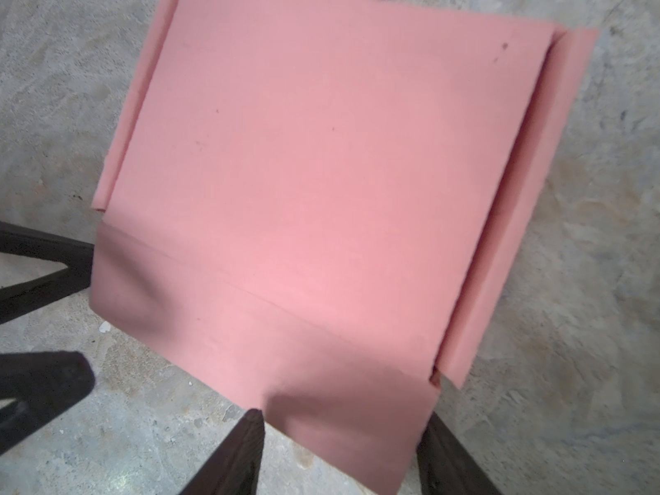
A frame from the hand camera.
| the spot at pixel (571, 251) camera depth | 107 millimeters |
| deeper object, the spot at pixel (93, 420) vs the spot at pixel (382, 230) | the spot at pixel (93, 420) |
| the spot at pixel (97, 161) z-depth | 188 millimeters |
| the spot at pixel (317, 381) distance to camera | 89 millimeters |
